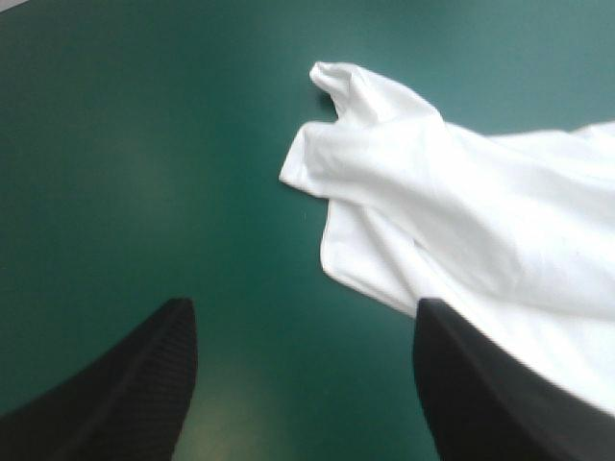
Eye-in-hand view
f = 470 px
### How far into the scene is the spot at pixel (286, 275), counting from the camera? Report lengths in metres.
Estimated at 0.355 metres.

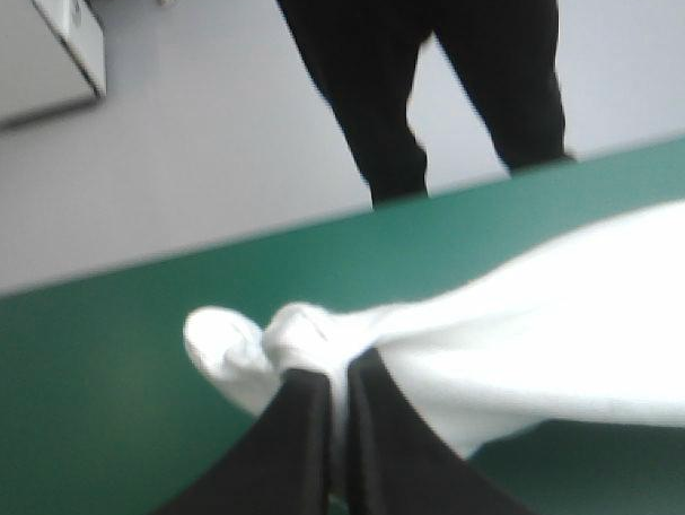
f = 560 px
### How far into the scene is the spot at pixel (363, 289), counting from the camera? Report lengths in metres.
Estimated at 0.451 metres.

